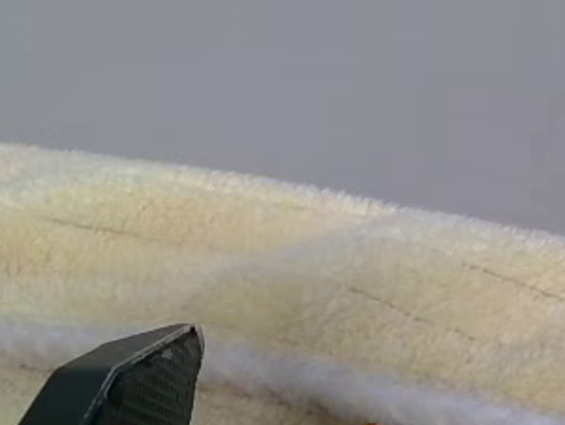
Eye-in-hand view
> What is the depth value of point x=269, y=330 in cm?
Depth: 12.8 cm.
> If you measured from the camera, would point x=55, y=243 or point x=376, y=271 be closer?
It's point x=376, y=271.
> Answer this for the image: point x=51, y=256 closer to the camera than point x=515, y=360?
No.
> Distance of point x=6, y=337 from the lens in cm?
Estimated at 13.9 cm.
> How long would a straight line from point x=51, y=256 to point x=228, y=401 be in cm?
Around 5.2 cm.
